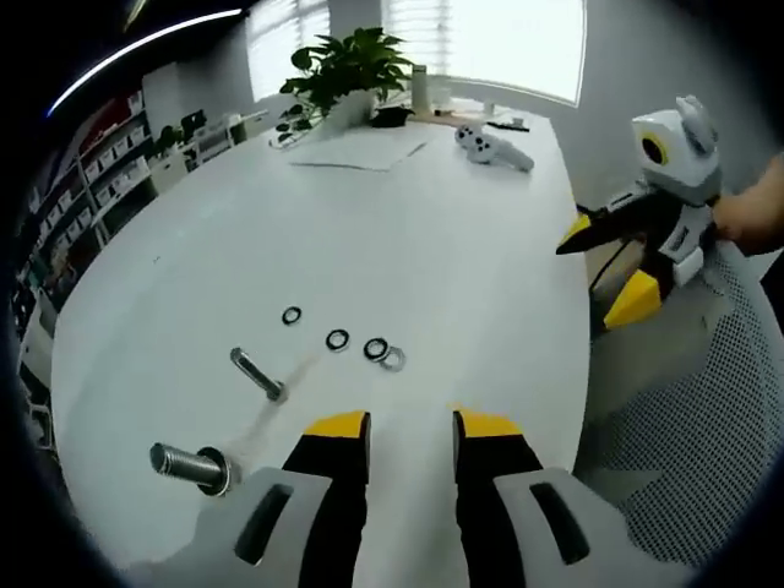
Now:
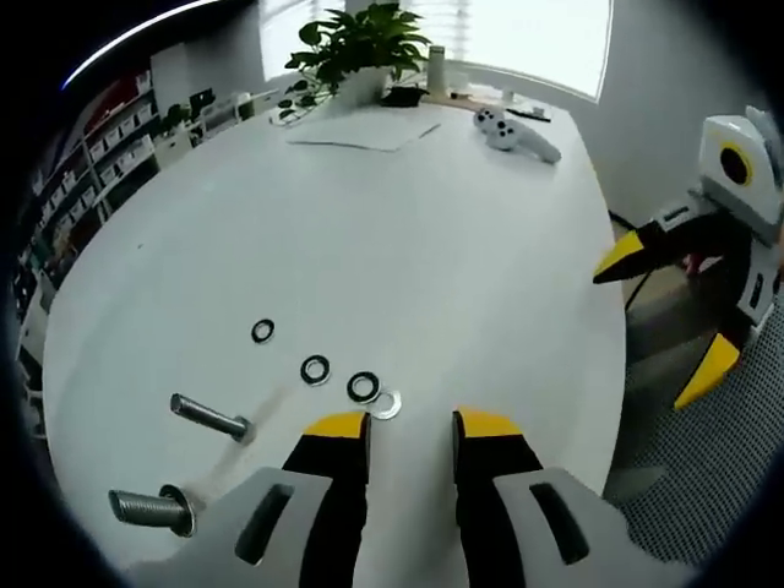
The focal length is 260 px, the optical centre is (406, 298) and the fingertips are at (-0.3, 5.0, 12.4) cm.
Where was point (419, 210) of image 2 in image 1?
[411, 219]
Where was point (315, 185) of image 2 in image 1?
[319, 202]
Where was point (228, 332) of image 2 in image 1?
[259, 319]
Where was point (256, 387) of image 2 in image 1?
[288, 358]
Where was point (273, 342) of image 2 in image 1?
[301, 324]
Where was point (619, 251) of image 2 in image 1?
[573, 230]
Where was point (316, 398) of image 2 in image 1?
[338, 362]
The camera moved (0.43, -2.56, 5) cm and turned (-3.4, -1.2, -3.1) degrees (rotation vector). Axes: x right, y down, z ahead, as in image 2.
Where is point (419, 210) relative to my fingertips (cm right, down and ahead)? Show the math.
In image 1: (411, 219)
Lens distortion: small
Corrected for the turn = (411, 219) rotated by (3.4, 1.2, 3.1) degrees = (421, 202)
Shift in y = 202 − 210 = -8 px, too small to triangulate
Depth by eye ≈ 24.3 cm
Right of the camera ≈ 1.2 cm
Down from the camera ≈ -8.7 cm
Offset = (right, down, depth) − fingertips = (1.2, -8.7, 24.3) − (-0.3, 5.0, 12.4) = (1.5, -13.7, 11.9) cm
Between the fingers? no
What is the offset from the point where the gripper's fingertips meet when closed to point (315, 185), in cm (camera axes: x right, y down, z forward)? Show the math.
In image 1: (319, 202)
Lens distortion: too large to triangulate
Depth by eye ≈ 27.9 cm
Right of the camera ≈ -11.1 cm
Down from the camera ≈ -13.7 cm
Offset = (right, down, depth) − fingertips = (-11.1, -13.7, 27.9) − (-0.3, 5.0, 12.4) = (-10.8, -18.7, 15.5) cm
Between the fingers? no
